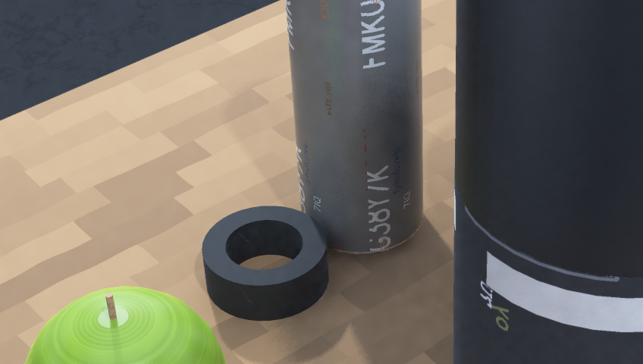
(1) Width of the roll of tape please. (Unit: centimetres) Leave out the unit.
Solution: 5.0
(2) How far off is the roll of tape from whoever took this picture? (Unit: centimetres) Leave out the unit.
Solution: 56.7
